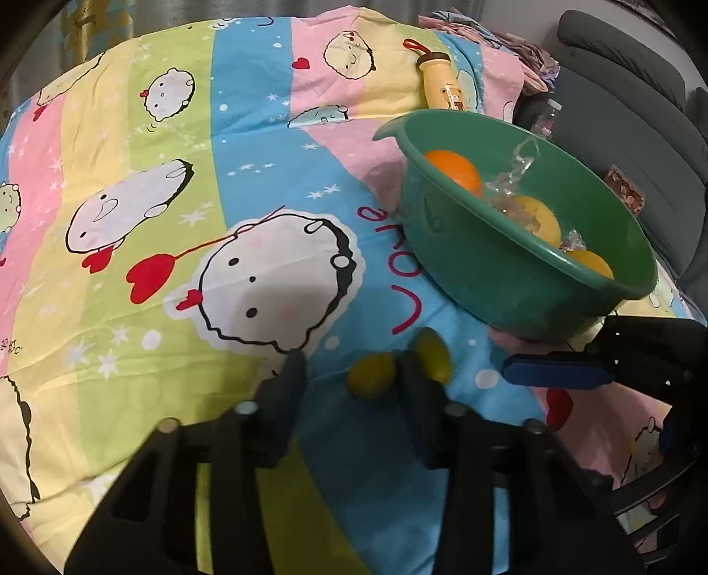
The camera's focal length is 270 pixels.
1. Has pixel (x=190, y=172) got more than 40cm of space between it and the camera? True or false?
false
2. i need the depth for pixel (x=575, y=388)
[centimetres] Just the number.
9.4
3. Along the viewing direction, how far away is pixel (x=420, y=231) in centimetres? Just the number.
14.7
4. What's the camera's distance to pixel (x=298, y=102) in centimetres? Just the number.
32.8
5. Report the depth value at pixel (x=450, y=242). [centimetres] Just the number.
12.4
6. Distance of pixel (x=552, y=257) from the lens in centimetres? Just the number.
7.9
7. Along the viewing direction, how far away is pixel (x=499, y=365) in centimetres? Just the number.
12.8
